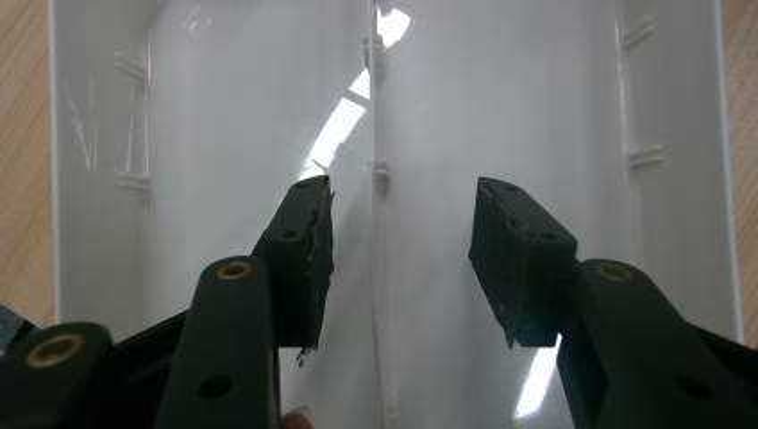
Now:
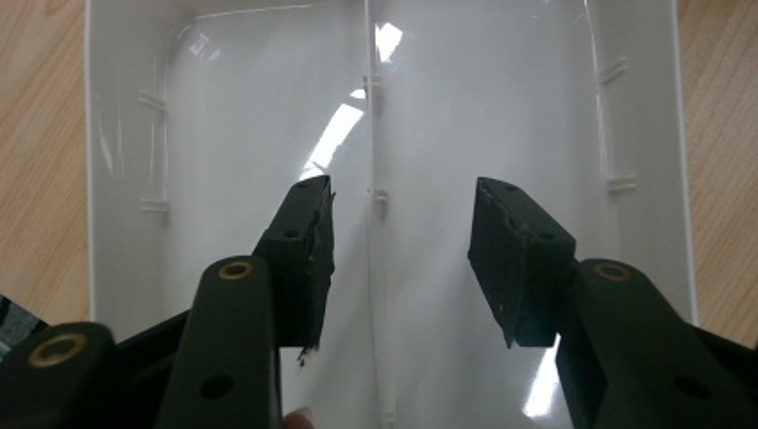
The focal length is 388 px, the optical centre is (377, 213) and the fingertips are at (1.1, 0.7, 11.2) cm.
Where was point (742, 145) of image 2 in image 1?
out of view
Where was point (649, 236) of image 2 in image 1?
[678, 213]
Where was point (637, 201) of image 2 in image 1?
[664, 174]
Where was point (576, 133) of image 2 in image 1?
[595, 103]
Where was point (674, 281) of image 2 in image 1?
[710, 263]
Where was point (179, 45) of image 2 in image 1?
[162, 9]
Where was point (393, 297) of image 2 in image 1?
[394, 289]
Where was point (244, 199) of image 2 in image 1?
[233, 181]
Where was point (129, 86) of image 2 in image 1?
[103, 49]
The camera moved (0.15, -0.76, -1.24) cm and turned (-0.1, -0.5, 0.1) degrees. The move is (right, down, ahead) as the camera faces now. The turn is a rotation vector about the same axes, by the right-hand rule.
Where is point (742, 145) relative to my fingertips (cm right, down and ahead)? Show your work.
Same point in image 1: out of view, so can't triangulate
Depth by eye ≈ 13.2 cm
Right of the camera ≈ 12.6 cm
Down from the camera ≈ -2.3 cm
From the fingertips = (right, down, depth) - fingertips = (12.6, -2.3, 13.2) - (1.1, 0.7, 11.2) = (11.5, -3.0, 2.0) cm
Would the fingertips close on that exact spot? no
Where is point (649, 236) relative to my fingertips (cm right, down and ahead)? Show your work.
Same point in image 1: (678, 213)
Lens distortion: small
Corrected for the turn = (678, 213) rotated by (0.1, 0.5, -0.1) degrees = (683, 212)
Parallax in x = 683 - 649 = 34 px
Pixels from centre = 683 - 377 = 306 px
Depth = (focal length * move right - pixels from centre * move ahead) / parallax = (388 * 0.15 - 306 * (-1.24)) / 34 = (58.2 - (-379.44)) / 34 = 437.64 / 34 = 12.9 cm
Right of the camera ≈ 9.2 cm
Down from the camera ≈ 0.8 cm
From the fingertips = (right, down, depth) - fingertips = (9.2, 0.8, 12.9) - (1.1, 0.7, 11.2) = (8.1, 0.1, 1.7) cm
Would the fingertips close on that exact spot? no
